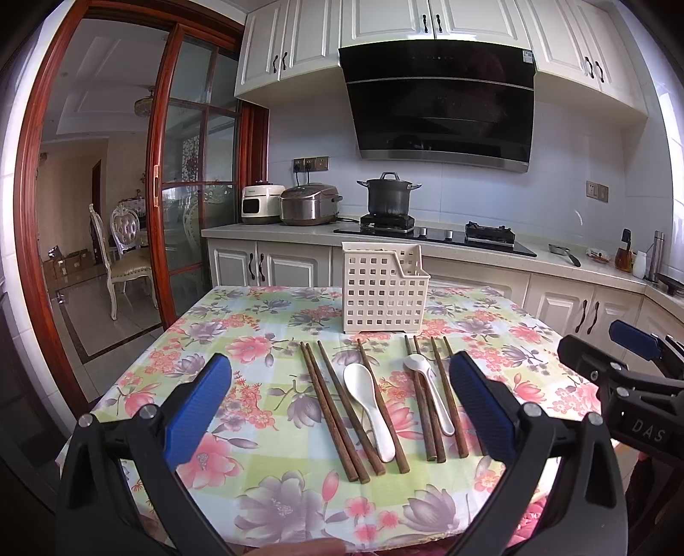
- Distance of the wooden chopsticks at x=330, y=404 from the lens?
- Approximately 286 mm.
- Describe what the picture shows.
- A kitchen with white cabinets and a black range hood is seen behind a covered table holding chopsticks, two spoons and a perforated basket, with black and blue grippers in the foreground.
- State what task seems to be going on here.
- Someone seems to be tidying up chopsticks and spoons with a pair of grippers.
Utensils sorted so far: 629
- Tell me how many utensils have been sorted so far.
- So far, 629 utensils have been sorted.
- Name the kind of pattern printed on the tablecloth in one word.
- Floral
